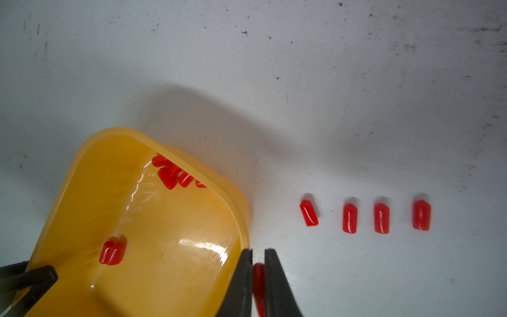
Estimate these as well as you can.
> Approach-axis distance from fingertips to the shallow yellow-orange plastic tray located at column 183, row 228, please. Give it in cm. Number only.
7.8
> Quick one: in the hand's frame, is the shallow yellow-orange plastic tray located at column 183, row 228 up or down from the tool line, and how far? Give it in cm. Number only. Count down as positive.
6.2
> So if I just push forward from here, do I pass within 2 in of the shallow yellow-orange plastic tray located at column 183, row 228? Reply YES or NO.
NO.
